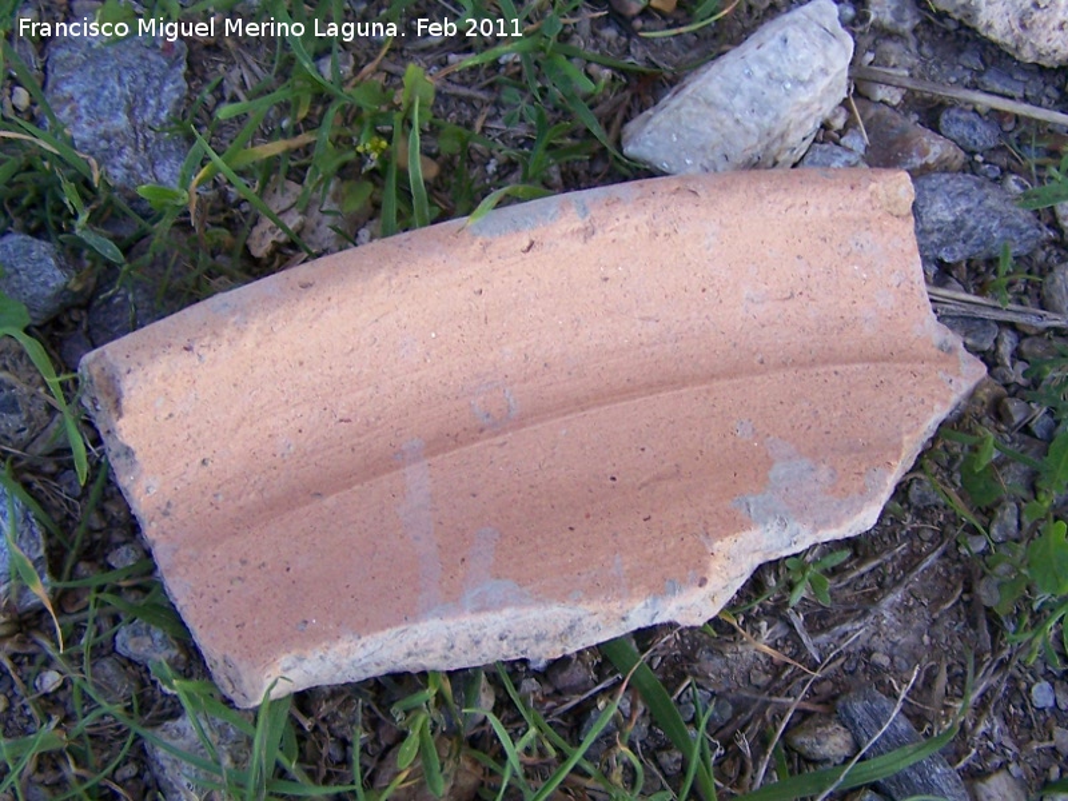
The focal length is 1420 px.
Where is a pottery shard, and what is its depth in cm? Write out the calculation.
Position in the image: (529, 423)
Opposite edges: (142, 523), (936, 323)
Apparent size = sqrt((936 - 142)**2 + (523 - 323)**2) = 819 px
Actual size ~ 14.8 cm
Depth = focal length * actual size / apparent size = 1420 * 14.8 / 819 = 25.7 cm
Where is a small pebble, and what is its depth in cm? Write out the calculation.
Position in the image: (823, 740)
Opposite edges: (786, 733), (856, 746)
Apparent size = sqrt((856 - 786)**2 + (746 - 733)**2) = 71 px
Actual size ~ 1.4 cm
Depth = focal length * actual size / apparent size = 1420 * 1.4 / 71 = 28.0 cm
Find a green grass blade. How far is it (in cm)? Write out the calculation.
Position in the image: (417, 171)
Opposite edges: (415, 95), (421, 227)
Apparent size = sqrt((421 - 415)**2 + (227 - 95)**2) = 132 px
Actual size ~ 2.7 cm
Depth = focal length * actual size / apparent size = 1420 * 2.7 / 132 = 29.0 cm
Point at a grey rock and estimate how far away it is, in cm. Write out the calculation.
Position in the image: (122, 104)
Opposite edges: (72, 38), (176, 186)
Apparent size = sqrt((176 - 72)**2 + (186 - 38)**2) = 181 px
Actual size ~ 3.8 cm
Depth = focal length * actual size / apparent size = 1420 * 3.8 / 181 = 29.8 cm
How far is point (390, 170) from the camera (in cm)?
29.3
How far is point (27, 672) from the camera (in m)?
0.279
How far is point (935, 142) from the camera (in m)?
0.308
